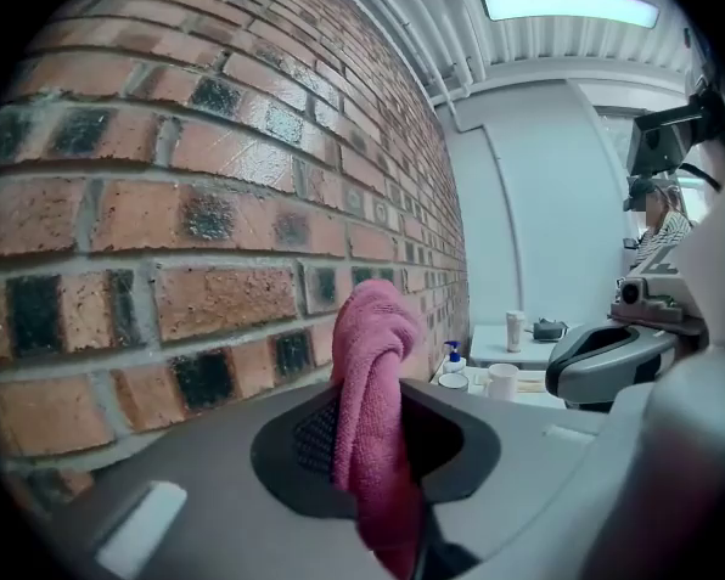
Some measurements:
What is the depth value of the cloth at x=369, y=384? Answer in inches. 3.3 inches
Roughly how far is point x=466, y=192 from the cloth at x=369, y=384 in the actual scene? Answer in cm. 151.9 centimetres
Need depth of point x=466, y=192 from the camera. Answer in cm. 115.4 centimetres
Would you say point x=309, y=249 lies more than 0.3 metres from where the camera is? no
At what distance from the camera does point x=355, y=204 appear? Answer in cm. 24.4 centimetres
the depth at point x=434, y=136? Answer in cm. 83.7 centimetres
